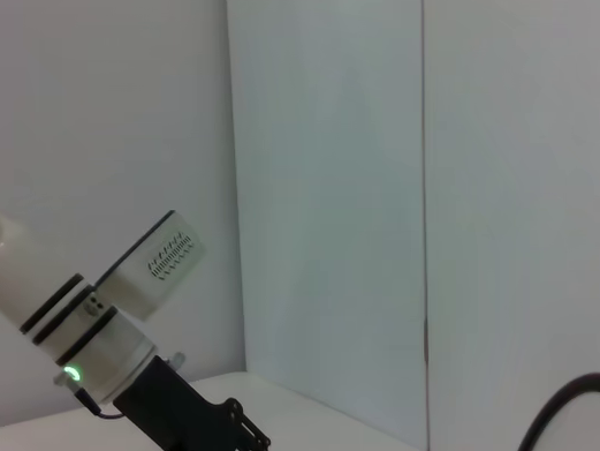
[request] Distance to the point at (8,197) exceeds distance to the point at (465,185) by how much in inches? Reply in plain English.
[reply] I'd say 8.2 in.
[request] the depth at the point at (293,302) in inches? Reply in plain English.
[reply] Around 38.8 in.
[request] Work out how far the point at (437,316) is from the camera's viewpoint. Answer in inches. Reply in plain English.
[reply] About 29.6 in.
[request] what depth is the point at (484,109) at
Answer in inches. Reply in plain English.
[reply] It's about 26.5 in away.
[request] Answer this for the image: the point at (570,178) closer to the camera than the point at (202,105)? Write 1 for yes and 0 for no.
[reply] 1
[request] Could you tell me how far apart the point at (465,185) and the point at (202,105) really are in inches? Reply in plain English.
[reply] Looks like 19.5 in.
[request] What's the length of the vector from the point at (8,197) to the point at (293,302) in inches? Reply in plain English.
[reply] It comes to 15.6 in.
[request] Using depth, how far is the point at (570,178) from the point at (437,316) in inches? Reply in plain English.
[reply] Close to 8.8 in.
